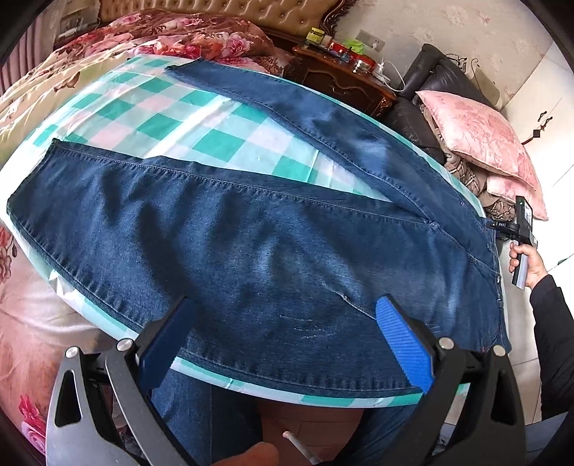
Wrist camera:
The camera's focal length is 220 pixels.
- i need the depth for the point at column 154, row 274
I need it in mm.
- ~174mm.
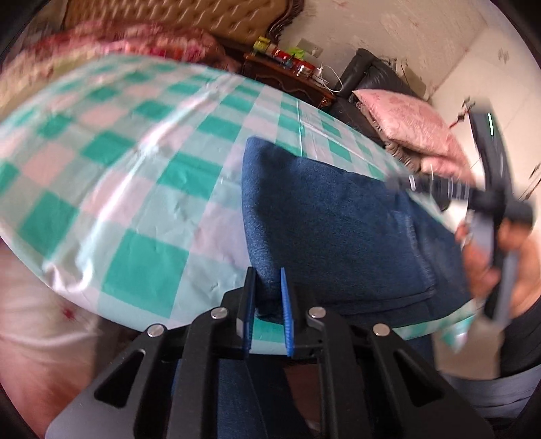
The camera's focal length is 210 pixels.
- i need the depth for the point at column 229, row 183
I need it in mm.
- ~214mm.
